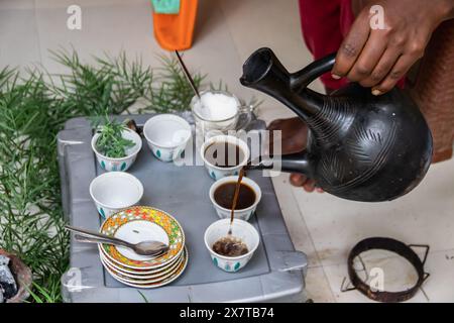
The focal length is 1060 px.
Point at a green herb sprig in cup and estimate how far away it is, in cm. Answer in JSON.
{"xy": [112, 138], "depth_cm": 147.9}
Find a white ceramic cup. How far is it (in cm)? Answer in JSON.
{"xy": [236, 232], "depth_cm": 141.1}
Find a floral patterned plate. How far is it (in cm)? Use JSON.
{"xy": [139, 232], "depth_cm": 139.6}
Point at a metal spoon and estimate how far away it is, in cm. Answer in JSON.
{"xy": [112, 240], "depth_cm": 134.7}
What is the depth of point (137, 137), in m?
1.512
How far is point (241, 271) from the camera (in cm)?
137.5
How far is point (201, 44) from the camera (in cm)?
207.7
